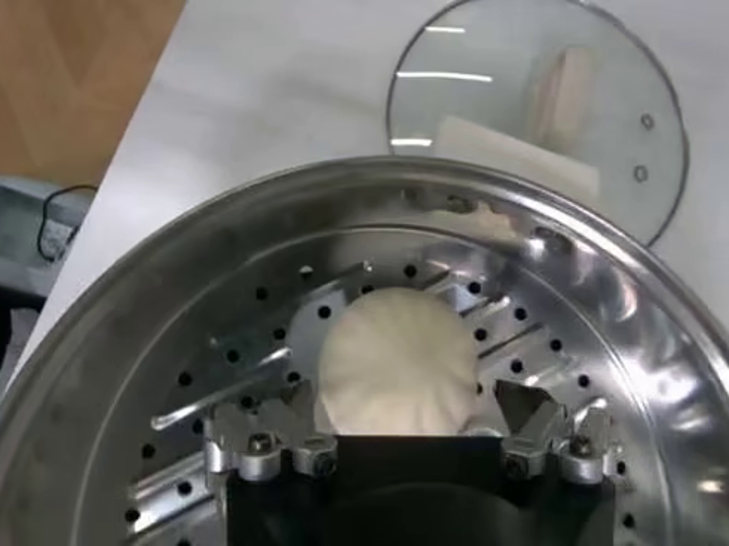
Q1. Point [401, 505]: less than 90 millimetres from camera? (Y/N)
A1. N

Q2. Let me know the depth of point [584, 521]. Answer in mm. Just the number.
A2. 128

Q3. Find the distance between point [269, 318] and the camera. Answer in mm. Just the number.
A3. 246

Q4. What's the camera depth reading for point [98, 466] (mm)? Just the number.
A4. 218

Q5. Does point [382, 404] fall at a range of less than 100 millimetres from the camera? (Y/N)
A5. N

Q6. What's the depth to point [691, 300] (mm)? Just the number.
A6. 186

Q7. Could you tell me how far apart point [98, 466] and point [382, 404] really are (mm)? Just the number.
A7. 131

